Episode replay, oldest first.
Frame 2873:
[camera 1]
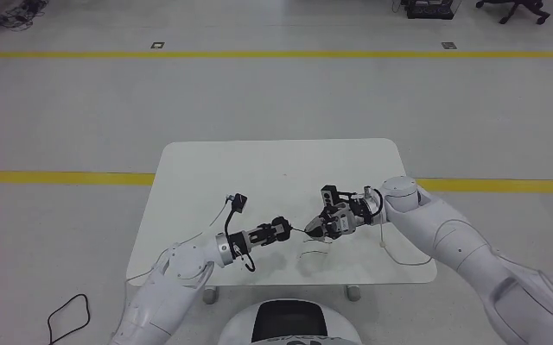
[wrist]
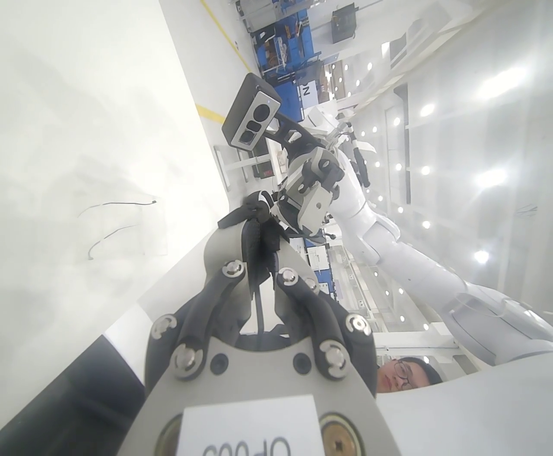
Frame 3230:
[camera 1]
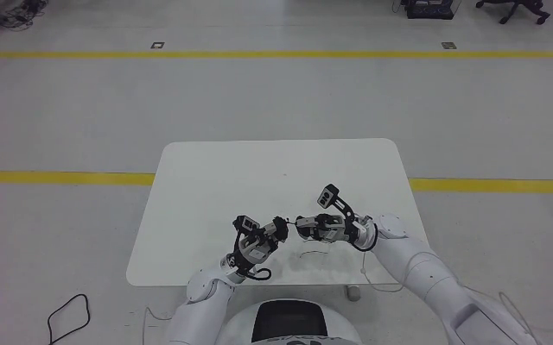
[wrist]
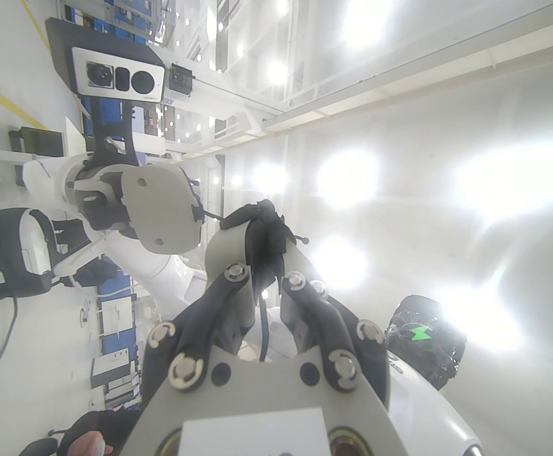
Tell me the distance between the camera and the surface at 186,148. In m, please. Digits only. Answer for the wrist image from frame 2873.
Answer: 0.47
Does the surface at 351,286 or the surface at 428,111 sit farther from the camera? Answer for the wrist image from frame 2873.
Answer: surface at 351,286
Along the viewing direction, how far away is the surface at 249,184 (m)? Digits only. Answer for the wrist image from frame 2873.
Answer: 2.82
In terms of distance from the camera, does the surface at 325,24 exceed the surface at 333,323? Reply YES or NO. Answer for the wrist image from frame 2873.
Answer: YES
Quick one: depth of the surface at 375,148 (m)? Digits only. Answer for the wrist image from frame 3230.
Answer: 3.79
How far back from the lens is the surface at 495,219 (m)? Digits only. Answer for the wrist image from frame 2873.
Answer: 3.56
